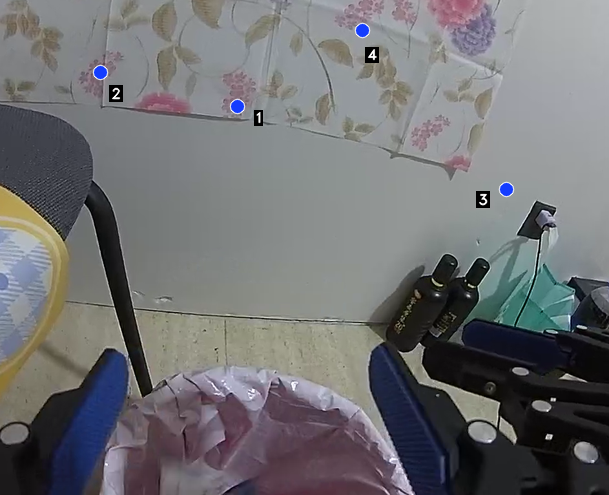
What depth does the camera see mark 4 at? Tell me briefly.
I'd estimate 48.6 centimetres.
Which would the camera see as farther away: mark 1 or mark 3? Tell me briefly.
Farther: mark 3
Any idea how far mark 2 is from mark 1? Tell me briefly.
That's roughly 19.7 centimetres.
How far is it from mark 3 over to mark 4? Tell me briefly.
Just about 43.2 centimetres.
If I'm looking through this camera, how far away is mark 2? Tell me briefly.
44.4 centimetres.
